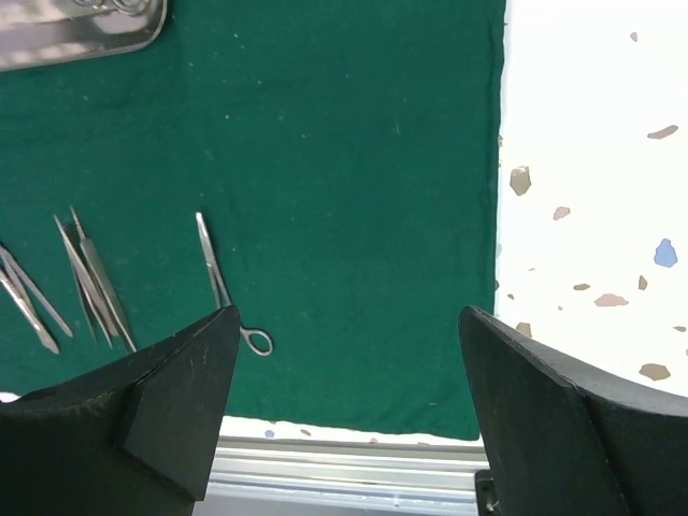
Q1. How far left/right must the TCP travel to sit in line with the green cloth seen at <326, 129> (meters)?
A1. left by 0.015m

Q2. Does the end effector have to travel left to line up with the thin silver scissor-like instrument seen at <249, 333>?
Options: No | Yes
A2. Yes

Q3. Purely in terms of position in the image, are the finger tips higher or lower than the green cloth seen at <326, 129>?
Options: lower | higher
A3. lower

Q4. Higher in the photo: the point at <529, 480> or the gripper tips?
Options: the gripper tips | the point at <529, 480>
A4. the gripper tips

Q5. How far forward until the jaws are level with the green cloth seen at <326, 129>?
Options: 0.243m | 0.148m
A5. 0.148m

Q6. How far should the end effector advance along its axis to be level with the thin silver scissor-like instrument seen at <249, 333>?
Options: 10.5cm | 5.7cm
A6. 10.5cm

